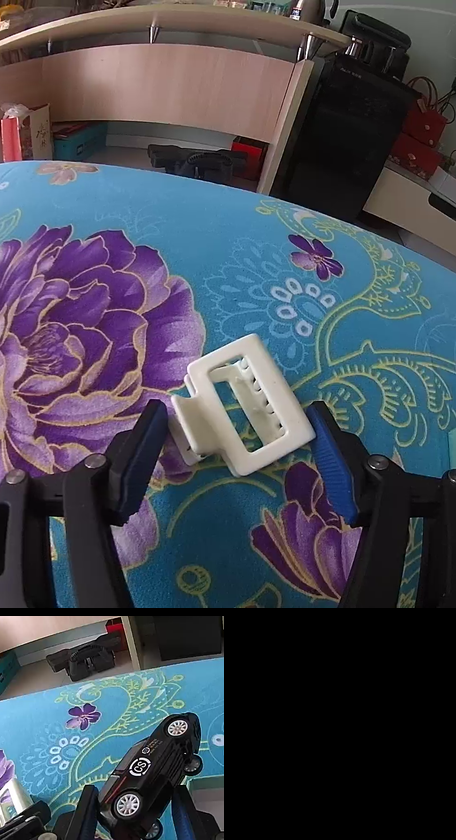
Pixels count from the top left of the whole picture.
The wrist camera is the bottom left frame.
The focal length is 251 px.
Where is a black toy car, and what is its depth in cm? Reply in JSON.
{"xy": [155, 778], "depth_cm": 10.6}
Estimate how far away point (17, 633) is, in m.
1.307
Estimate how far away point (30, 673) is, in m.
1.511
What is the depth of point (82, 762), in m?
0.245
